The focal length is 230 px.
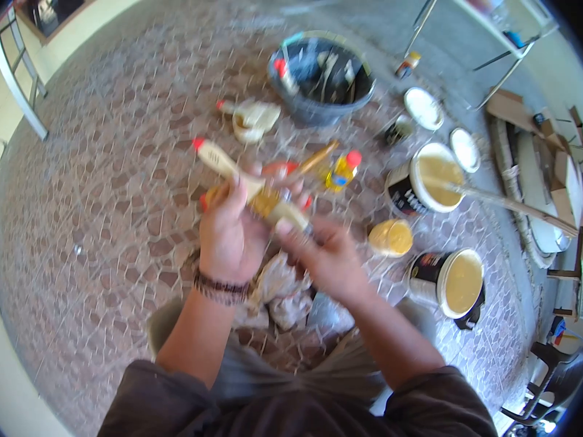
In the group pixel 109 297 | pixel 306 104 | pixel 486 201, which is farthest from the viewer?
pixel 486 201

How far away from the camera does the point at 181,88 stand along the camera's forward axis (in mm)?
660

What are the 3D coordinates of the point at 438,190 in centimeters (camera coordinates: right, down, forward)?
(45.7, -8.7, 58.3)

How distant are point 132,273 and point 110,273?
109 millimetres

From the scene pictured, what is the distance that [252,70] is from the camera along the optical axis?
68.8cm

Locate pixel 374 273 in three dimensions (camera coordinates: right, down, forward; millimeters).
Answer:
(250, 164, 625)

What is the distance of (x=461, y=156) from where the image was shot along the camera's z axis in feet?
2.161

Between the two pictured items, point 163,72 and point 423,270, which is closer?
point 423,270

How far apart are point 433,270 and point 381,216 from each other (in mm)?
223

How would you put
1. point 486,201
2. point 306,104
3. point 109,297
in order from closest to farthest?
1. point 306,104
2. point 109,297
3. point 486,201

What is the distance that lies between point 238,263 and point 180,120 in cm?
65.4

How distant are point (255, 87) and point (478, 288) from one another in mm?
964

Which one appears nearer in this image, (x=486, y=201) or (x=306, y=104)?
(x=306, y=104)

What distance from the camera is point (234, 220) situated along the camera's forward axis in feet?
0.705

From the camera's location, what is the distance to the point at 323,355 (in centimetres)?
57.9

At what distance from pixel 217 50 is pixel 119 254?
0.873 m

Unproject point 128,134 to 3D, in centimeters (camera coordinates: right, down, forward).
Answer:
(-60.1, -31.9, 63.0)

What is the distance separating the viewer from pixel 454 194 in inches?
22.89

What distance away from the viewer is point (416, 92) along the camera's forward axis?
0.681m

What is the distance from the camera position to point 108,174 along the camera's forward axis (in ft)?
1.957

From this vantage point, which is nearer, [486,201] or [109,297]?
[109,297]

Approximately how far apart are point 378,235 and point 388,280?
181 millimetres

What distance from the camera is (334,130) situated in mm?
675
